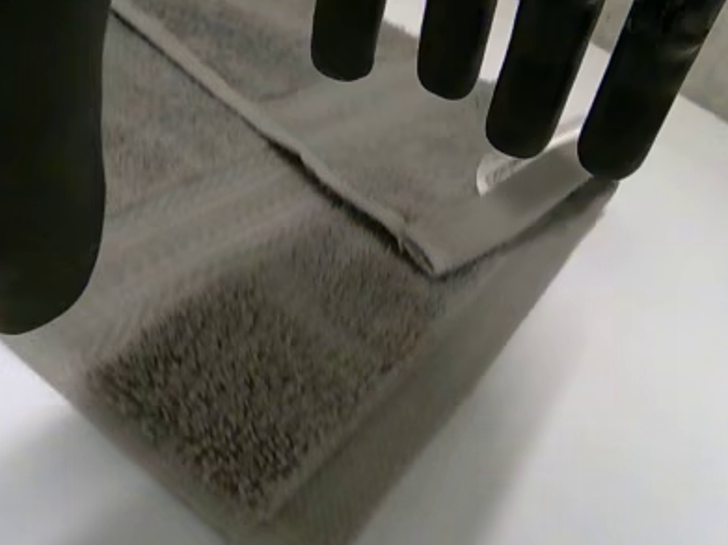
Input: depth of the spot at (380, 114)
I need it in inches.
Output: 11.9
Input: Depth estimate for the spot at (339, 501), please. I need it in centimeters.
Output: 16.7
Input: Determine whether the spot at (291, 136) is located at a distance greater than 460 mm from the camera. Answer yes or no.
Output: No.
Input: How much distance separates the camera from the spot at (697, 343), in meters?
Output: 0.284
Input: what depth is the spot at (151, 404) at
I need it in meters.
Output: 0.166
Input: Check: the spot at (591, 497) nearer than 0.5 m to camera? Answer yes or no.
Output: Yes.
